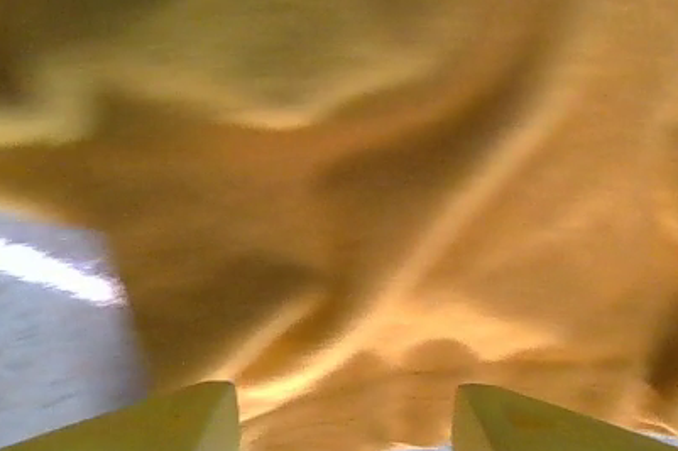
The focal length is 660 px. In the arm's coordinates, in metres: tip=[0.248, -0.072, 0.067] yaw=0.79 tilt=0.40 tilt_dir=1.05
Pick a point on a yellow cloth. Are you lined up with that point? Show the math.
Yellow cloth: pixel (431, 81)
Where the gripper would land: (256, 261)
Offset right in the image ≈ 0.037 m
Offset up in the image ≈ 0.035 m
Image right, in the arm's axes = (cos(yaw), sin(yaw)) = (cos(0.79), sin(0.79)) = (0.704, 0.710)
Image up, in the arm's axes = (-sin(yaw), cos(yaw)) = (-0.710, 0.704)
Move = offset right · image right + offset up · image up = 0.037 · (0.704, 0.710) + 0.035 · (-0.710, 0.704) = (0.001, 0.051) m
Target = tip + move = (0.248, -0.072) + (0.001, 0.051) = (0.249, -0.021) m
Distance to move = √(0.001² + 0.051²) = 0.051 m
Lined up (within 0.02 m)? 0.051 ≥ 0.02, so no
